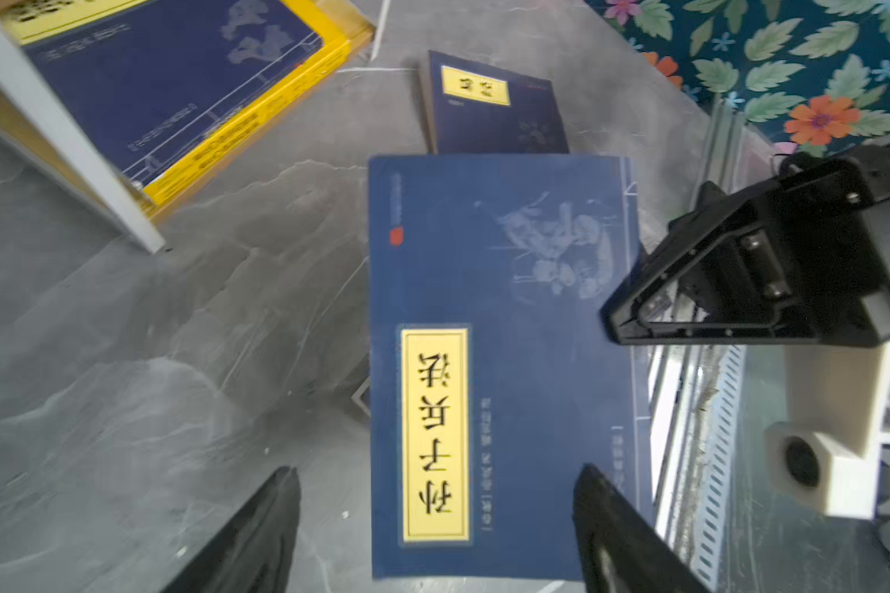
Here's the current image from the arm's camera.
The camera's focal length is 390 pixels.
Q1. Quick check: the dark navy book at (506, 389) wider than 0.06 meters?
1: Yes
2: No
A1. 1

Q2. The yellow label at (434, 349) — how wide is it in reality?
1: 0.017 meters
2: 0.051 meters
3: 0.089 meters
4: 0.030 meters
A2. 4

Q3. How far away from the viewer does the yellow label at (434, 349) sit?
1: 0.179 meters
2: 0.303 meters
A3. 1

